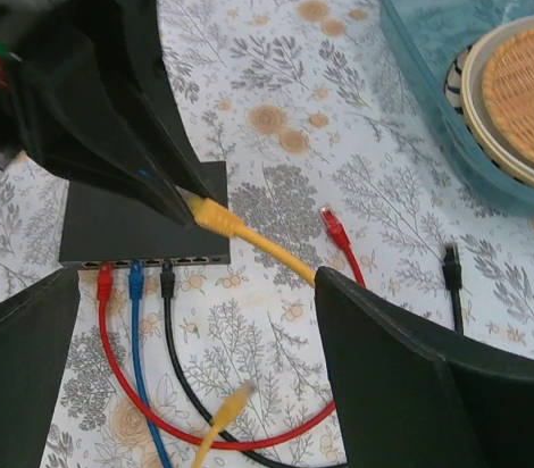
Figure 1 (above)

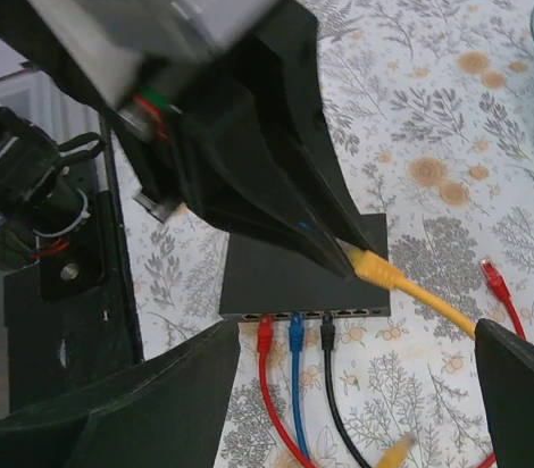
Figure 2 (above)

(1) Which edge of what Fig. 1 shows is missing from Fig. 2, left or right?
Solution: right
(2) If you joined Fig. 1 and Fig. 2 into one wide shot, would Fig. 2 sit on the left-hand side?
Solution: yes
